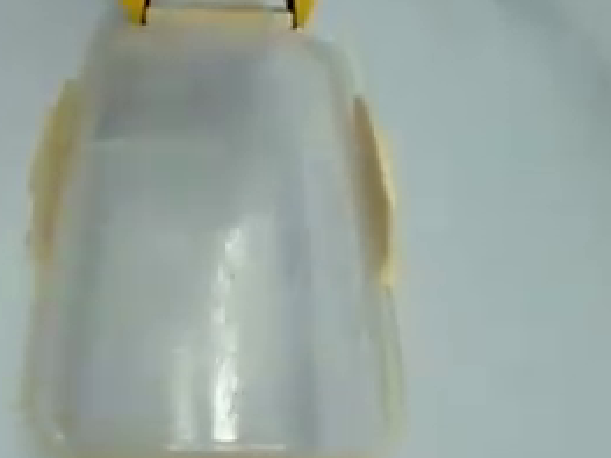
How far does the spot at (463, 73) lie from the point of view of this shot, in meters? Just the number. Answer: 0.369
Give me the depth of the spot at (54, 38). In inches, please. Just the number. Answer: 11.2
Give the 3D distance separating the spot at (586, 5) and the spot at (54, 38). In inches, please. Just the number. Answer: 26.8
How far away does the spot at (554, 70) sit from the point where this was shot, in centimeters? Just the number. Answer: 42.6
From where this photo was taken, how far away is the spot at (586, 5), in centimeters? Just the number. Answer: 57.8
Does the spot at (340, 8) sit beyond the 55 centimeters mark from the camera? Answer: no
